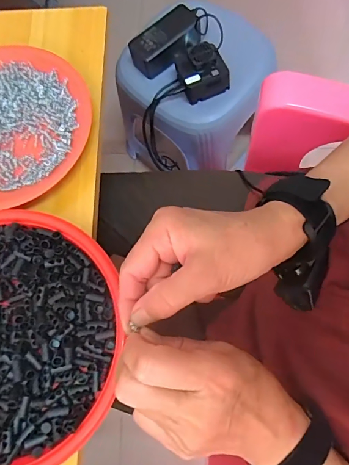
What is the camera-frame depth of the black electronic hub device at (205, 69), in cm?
62.8
